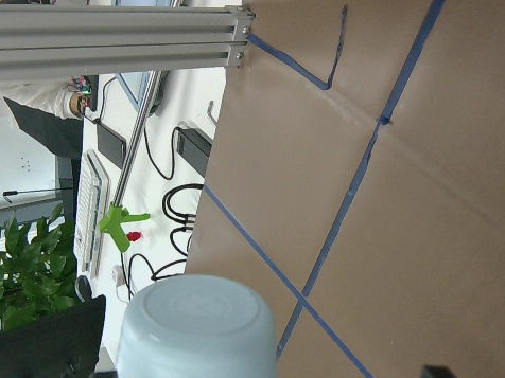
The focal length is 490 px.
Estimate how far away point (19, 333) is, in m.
0.945
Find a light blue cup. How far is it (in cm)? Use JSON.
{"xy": [196, 353], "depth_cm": 16.2}
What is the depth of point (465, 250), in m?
0.410
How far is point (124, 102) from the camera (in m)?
1.090
